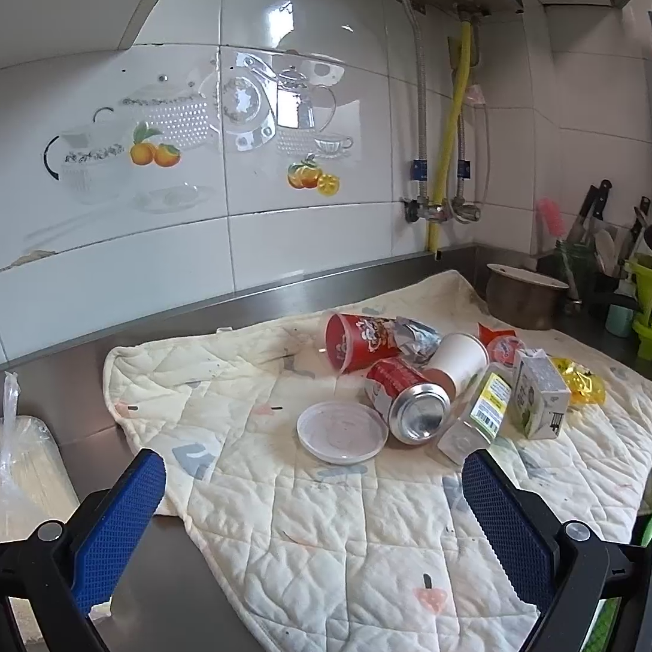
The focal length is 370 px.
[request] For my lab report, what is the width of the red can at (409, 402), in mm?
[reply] Close to 58 millimeters.
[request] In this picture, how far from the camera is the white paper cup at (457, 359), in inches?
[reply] Around 16.8 inches.
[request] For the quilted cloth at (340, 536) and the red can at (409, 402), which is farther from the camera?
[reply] It would be the red can.
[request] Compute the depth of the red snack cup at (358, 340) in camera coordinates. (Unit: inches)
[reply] It's roughly 18.8 inches from the lens.
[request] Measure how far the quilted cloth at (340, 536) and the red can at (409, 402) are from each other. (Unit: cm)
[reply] Looks like 13.7 centimeters.
